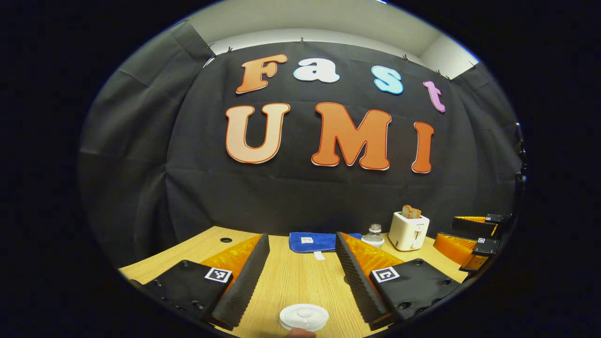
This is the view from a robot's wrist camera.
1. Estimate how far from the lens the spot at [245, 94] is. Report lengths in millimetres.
644 mm.
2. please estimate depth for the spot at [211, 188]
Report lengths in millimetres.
655 mm.
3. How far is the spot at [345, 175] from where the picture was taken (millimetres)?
629 mm.
